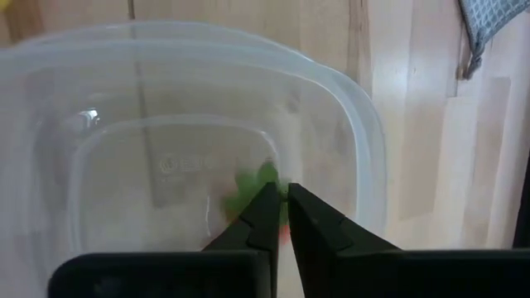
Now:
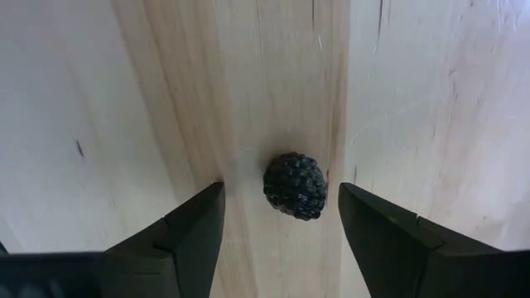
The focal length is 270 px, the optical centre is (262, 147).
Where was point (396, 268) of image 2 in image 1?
on the gripper
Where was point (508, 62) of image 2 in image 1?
out of view
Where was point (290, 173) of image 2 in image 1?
moved
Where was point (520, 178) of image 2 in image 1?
out of view
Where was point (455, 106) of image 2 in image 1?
out of view
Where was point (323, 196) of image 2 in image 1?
moved
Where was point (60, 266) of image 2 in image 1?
on the gripper
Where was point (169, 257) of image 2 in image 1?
on the gripper
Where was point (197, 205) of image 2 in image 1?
on the gripper
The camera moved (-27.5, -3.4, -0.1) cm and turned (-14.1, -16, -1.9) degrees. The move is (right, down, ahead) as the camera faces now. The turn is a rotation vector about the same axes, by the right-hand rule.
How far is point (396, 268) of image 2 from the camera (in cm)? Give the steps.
Same point in image 1: it moves with the camera, so can't triangulate
Depth by eye ≈ 6.9 cm
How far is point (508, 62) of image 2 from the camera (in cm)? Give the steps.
Same point in image 1: out of view, so can't triangulate
Depth by eye ≈ 10.3 cm
